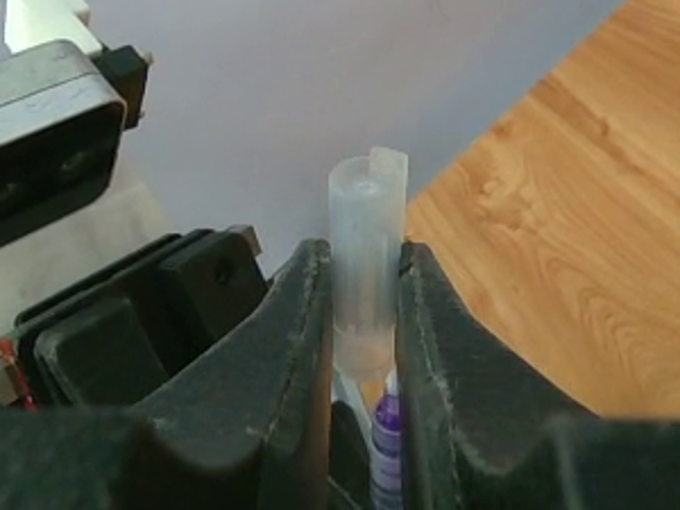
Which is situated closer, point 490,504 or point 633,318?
point 490,504

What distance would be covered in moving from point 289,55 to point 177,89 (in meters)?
0.096

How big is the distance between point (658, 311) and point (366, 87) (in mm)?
351

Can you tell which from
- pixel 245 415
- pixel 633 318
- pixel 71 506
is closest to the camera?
pixel 71 506

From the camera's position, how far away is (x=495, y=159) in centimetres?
70.2

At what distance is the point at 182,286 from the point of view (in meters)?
0.218

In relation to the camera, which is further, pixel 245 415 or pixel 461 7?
pixel 461 7

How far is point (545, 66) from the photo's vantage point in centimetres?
79.0

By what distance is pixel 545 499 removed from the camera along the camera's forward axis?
44mm

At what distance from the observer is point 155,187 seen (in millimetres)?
766

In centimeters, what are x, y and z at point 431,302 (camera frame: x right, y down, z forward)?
(1.2, 0.6, 11.4)

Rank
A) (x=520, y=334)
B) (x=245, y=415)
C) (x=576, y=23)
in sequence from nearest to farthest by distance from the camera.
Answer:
(x=245, y=415)
(x=520, y=334)
(x=576, y=23)

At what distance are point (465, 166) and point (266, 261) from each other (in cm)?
21.6

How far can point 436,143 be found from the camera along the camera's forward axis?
2.643 ft

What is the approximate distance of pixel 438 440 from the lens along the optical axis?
0.250 ft

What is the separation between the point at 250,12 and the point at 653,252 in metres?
0.373

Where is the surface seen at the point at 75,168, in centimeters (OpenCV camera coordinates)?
(-6.2, -2.1, 21.0)

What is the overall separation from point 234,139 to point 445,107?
191mm

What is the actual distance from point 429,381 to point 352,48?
67.8 centimetres

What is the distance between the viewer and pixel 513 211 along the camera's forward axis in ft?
2.131

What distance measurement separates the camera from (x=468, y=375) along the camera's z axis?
9.1cm

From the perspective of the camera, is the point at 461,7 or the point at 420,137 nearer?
the point at 461,7

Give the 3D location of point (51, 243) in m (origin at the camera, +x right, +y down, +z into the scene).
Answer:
(-0.072, -0.003, 0.223)
